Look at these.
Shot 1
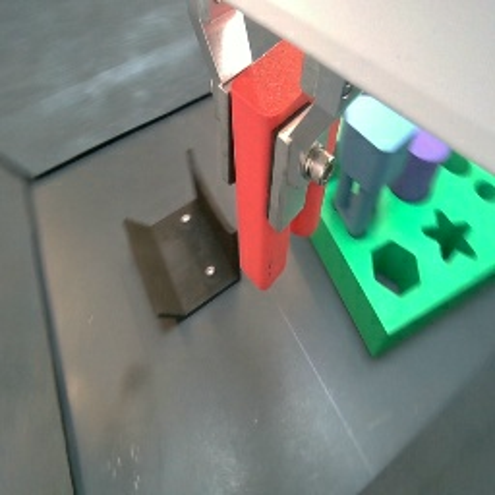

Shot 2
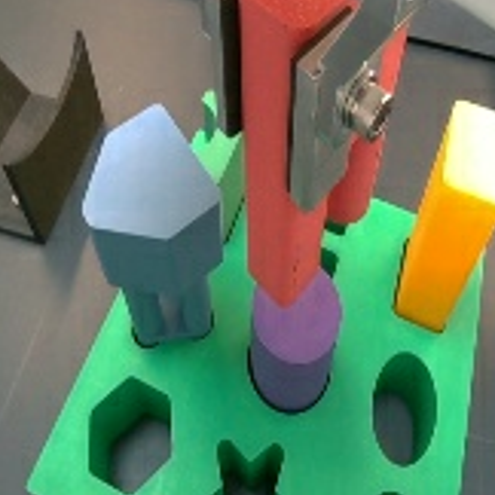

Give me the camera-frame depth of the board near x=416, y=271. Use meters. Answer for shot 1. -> Approximately 0.325 meters
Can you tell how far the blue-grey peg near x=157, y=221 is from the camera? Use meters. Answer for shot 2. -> Approximately 0.225 meters
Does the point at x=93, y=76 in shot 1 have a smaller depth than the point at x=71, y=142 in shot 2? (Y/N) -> N
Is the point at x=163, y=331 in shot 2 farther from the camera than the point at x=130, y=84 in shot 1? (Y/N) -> N
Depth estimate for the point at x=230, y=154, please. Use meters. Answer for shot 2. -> Approximately 0.310 meters
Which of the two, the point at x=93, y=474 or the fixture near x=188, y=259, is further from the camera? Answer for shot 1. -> The fixture near x=188, y=259
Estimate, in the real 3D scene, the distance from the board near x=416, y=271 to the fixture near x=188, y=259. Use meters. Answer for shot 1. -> Approximately 0.267 meters
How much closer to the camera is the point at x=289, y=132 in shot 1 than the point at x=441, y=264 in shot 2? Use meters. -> 0.157 meters
